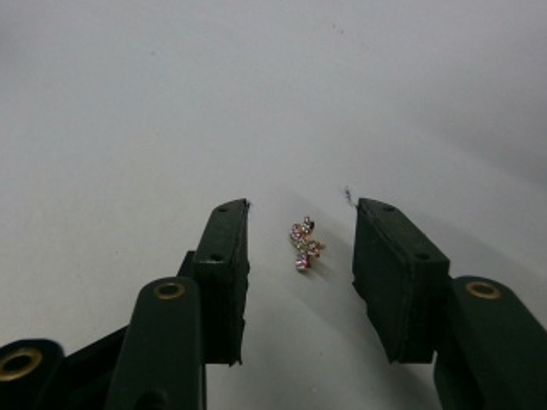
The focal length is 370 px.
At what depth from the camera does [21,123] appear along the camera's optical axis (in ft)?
0.635

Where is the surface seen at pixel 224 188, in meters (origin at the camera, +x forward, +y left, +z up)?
(0.147, 0.019, 0.006)

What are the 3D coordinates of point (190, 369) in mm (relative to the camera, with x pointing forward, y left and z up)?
(51, 11, -23)

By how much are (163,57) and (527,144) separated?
0.175 m

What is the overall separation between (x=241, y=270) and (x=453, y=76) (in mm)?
130

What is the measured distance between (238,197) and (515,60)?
128 mm

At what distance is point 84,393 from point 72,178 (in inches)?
5.06

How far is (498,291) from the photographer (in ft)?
0.219

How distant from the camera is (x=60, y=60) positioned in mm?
217

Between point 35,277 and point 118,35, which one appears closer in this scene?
point 35,277

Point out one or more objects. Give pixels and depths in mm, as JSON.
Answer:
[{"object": "small pink-and-gold trinket", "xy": [303, 245], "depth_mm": 128}]

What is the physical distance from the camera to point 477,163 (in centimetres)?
13.4

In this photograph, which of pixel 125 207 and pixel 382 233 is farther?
pixel 125 207

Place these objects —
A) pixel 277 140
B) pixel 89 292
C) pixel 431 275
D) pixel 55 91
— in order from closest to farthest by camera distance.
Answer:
pixel 431 275, pixel 89 292, pixel 277 140, pixel 55 91

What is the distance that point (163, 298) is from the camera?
2.61 inches

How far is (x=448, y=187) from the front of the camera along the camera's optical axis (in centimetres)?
13.1

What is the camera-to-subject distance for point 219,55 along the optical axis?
19.1 centimetres

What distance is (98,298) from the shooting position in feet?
0.435
